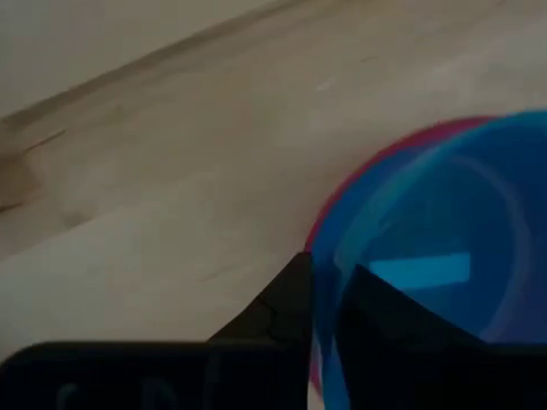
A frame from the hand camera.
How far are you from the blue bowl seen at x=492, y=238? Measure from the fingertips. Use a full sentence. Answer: The distance separating the blue bowl seen at x=492, y=238 from the fingertips is 6.9 cm.
